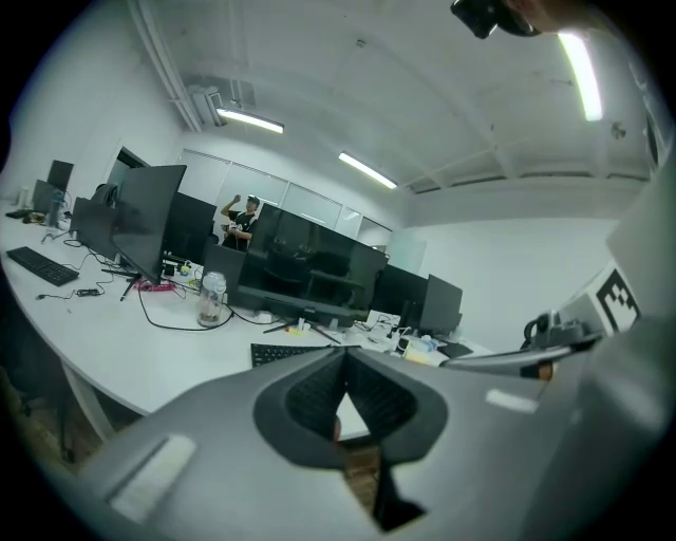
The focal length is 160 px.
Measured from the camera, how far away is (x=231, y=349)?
0.396m

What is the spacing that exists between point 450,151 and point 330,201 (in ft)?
8.127

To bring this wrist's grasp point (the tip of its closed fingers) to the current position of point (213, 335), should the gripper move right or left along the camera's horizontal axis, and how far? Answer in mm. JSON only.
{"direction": "left", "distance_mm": 417}

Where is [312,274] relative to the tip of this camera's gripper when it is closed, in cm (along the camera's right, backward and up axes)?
(-13.1, -55.5, 3.9)

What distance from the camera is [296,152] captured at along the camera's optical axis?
106.30 inches

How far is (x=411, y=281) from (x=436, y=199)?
3.107 metres

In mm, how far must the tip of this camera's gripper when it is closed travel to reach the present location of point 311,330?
686

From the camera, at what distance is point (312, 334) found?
2.297 ft

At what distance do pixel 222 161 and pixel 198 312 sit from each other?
3284 millimetres

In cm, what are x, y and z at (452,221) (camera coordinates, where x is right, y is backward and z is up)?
(225.0, -277.0, 100.3)

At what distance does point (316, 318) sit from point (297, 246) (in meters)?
0.400

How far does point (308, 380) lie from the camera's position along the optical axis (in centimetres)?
6.9

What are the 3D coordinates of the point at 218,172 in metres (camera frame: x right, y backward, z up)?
(-2.275, -2.240, 1.818)

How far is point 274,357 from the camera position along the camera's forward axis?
1.359 ft

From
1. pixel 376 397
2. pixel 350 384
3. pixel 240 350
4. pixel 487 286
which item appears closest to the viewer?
pixel 376 397

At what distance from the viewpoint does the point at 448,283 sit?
3.661 feet

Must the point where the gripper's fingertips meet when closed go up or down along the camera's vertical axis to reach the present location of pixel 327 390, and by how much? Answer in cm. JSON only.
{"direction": "down", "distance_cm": 2.0}

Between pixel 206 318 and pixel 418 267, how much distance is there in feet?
11.280

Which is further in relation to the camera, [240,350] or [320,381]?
[240,350]

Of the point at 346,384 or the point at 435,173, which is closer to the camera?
the point at 346,384

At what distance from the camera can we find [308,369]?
75mm

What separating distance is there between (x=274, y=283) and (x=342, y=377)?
0.579 meters

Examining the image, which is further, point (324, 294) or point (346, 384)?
point (324, 294)

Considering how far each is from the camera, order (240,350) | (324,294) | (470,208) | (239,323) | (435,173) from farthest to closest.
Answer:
(435,173) > (470,208) > (324,294) > (239,323) > (240,350)

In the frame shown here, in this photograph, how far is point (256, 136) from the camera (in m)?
2.345

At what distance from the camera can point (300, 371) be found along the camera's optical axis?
70 millimetres

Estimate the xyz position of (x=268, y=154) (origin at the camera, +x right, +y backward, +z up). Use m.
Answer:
(-1.397, -2.527, 2.245)
